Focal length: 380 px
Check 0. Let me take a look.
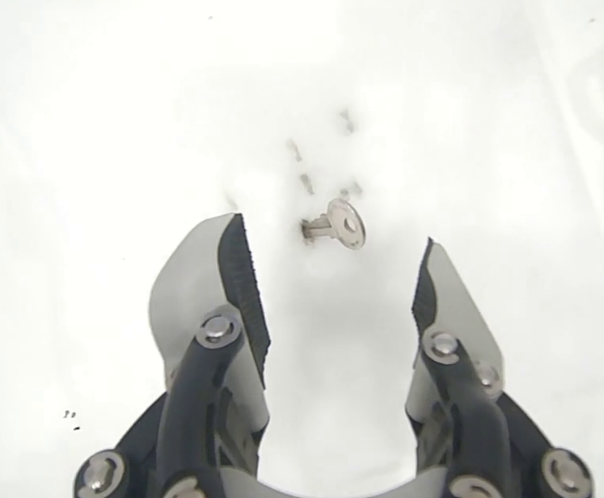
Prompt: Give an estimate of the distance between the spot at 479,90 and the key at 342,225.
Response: 76mm

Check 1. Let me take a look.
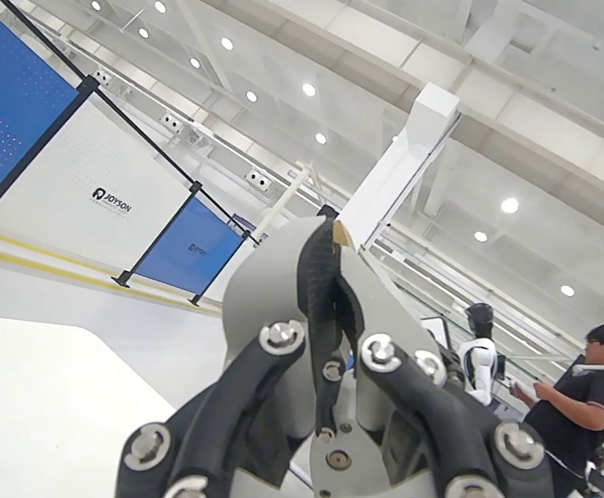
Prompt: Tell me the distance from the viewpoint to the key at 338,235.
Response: 143mm

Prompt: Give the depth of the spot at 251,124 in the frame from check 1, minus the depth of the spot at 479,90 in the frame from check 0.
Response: 7528mm

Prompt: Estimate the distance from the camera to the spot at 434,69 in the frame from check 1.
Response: 5123mm

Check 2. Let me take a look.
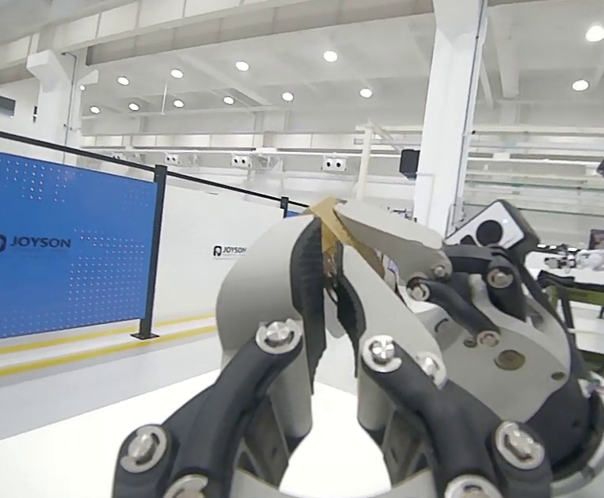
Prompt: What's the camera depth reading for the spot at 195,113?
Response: 7531mm

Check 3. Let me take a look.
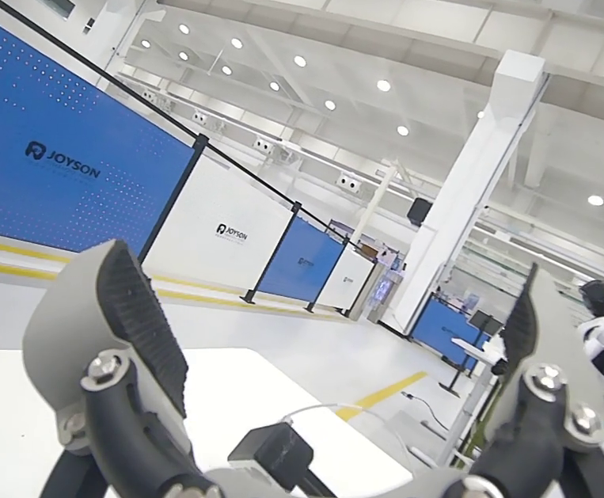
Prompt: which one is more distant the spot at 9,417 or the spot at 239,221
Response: The spot at 239,221

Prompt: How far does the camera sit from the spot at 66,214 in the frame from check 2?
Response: 2005mm

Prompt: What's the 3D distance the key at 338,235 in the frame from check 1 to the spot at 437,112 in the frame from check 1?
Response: 5071mm

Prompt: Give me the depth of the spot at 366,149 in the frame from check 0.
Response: 152mm

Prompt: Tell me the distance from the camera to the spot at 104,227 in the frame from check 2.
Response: 2165mm

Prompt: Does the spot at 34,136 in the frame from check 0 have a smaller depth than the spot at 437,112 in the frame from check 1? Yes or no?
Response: Yes

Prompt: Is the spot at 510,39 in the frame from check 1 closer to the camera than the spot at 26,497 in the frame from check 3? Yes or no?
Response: No

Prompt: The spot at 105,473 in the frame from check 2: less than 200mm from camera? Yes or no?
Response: No

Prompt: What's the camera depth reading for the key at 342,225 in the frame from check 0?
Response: 154mm

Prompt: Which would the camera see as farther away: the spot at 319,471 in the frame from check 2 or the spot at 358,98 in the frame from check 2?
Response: The spot at 358,98 in the frame from check 2

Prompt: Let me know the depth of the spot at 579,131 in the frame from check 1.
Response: 4457mm

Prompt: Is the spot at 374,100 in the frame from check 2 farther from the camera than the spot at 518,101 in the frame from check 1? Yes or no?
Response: Yes

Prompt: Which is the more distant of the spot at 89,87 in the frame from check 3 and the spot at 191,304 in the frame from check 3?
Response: The spot at 191,304 in the frame from check 3

